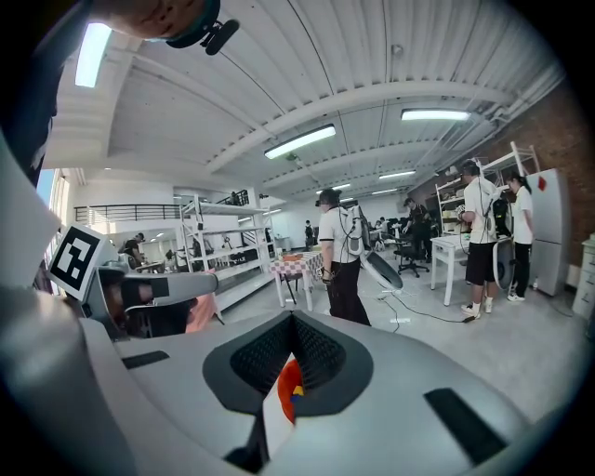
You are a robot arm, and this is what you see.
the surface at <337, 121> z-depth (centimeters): 183.1
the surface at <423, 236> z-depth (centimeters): 198.0
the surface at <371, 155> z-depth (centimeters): 279.0
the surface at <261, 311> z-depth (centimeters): 201.5
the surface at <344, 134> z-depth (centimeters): 218.7
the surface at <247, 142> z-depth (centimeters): 184.9
